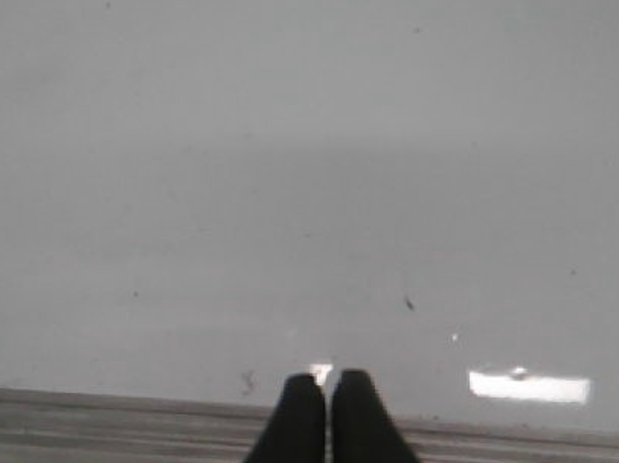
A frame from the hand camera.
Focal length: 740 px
Depth of the point at (43, 130) from the viewer?
Answer:
Close to 0.185 m.
Depth of the point at (570, 131) from the viewer?
Answer:
About 0.169 m.
What's the distance from my viewpoint to the point at (137, 70)?
Answer:
0.183 m, roughly.
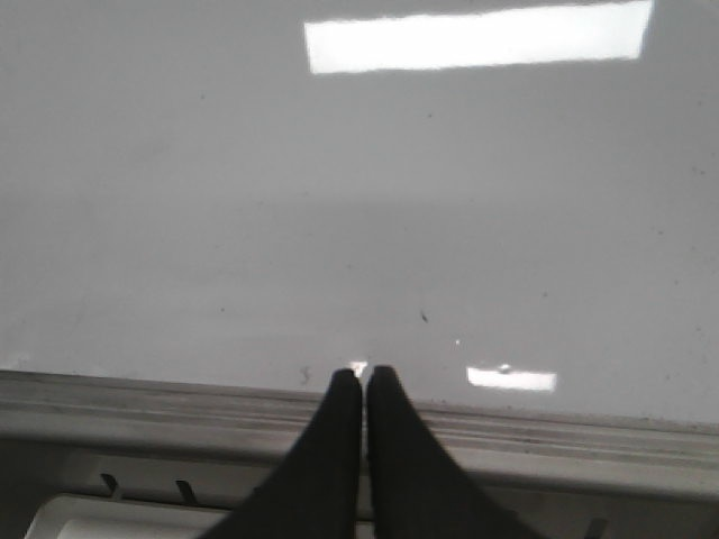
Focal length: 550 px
Depth of the point at (430, 363) from the viewer?
Answer:
Close to 0.168 m.
Depth of the point at (273, 146) from the viewer?
Answer:
About 0.181 m.
What's the distance from my viewpoint to the point at (451, 26)?
Answer:
0.177 m, roughly.
